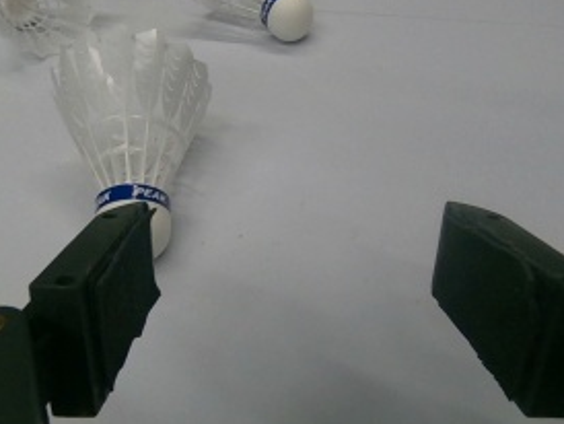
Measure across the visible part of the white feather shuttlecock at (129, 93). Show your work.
Actual size ≈ 6.7 cm
Edge pixels: (97, 207), (147, 31)
Size in pixels = sqrt((147 - 97)^2 + (207 - 31)^2) = 183 px
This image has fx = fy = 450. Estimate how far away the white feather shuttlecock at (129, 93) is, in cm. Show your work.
Depth = focal length * actual size / size in pixels = 450 * 6.7 / 183 = 16.5 cm
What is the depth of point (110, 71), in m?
0.158
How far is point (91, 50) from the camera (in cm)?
16.0
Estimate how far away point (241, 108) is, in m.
0.217
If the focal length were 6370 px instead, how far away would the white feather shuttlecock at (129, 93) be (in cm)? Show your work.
Depth = focal length * actual size / size in pixels = 6370 * 6.7 / 183 = 233.2 cm
